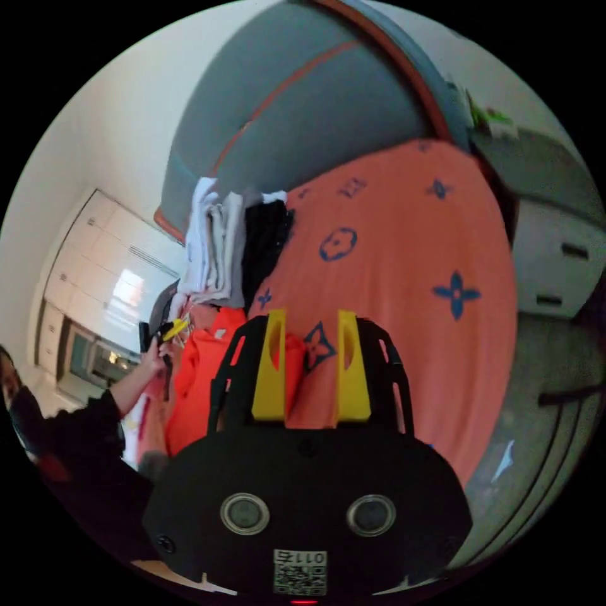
[INFO] the spot at pixel (160,222) z-depth (inches): 48
[INFO] the spot at pixel (400,281) or the spot at pixel (435,348) in front: spot at pixel (435,348)
[INFO] farther one between the spot at pixel (274,266) and the spot at pixel (324,356): spot at pixel (274,266)
[INFO] camera-nearest of the spot at pixel (321,424) and the spot at pixel (320,371): spot at pixel (321,424)
[INFO] spatial distance the spot at pixel (435,348) to the spot at pixel (320,371) (inches): 6
